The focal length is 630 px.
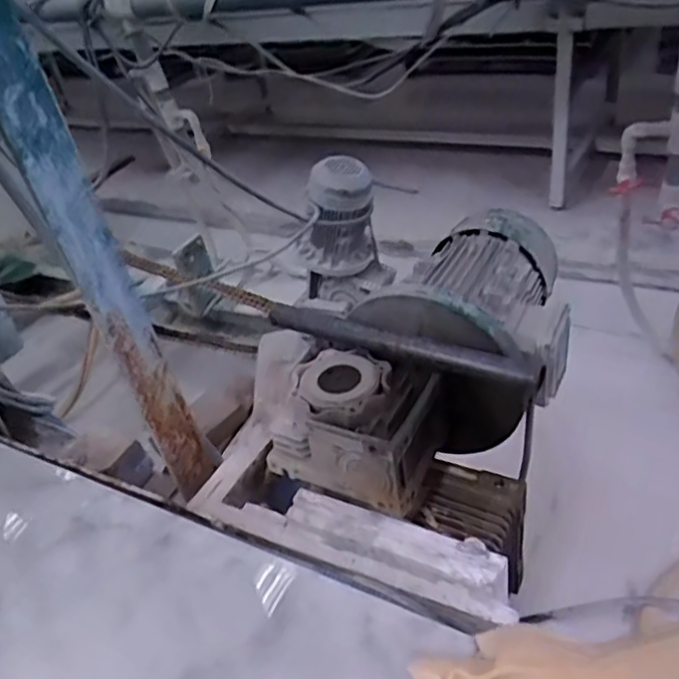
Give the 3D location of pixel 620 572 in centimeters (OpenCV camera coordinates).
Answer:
(67.6, 56.1, 151.5)

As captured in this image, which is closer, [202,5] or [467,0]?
[467,0]

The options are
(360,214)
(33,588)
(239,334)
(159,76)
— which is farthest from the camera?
(239,334)

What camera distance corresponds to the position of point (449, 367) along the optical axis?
1.795 feet

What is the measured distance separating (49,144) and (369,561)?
42.0 cm

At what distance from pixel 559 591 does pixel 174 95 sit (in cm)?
174.5

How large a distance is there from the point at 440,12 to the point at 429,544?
4.116 ft

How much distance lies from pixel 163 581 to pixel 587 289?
2.146m

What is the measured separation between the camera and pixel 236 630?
1.510ft

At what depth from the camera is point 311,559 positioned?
1.874ft

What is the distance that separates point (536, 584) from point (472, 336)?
1245 mm

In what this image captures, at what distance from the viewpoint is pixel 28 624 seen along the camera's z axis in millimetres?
498

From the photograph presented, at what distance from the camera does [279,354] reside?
0.900 meters

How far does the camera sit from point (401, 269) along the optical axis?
2.480 metres

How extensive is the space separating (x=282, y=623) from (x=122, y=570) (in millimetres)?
151

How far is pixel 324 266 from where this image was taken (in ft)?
5.172

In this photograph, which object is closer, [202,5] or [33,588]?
[33,588]

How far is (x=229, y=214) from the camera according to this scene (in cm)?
230.5

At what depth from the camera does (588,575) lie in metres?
1.557

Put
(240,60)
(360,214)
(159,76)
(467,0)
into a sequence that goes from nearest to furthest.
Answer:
1. (467,0)
2. (360,214)
3. (159,76)
4. (240,60)

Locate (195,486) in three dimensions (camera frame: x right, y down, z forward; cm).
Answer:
(-15.8, 16.1, 69.2)

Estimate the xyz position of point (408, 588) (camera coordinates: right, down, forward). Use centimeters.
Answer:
(5.8, 20.8, 52.6)

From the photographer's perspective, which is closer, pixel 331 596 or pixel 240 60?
pixel 331 596
